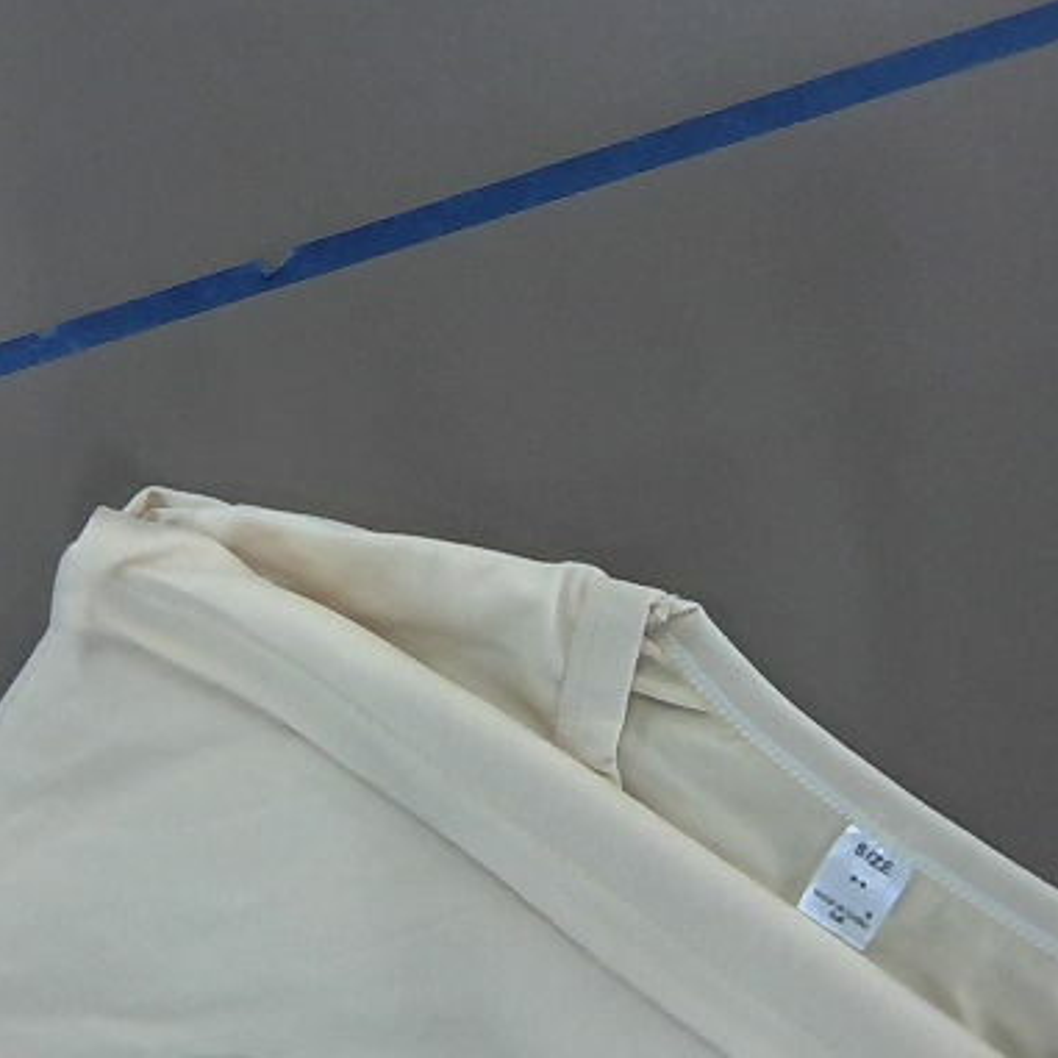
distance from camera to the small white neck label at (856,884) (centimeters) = 33.1
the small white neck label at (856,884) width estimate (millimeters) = 20
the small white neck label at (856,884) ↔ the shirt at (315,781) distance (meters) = 0.145
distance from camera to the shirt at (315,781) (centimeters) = 35.0
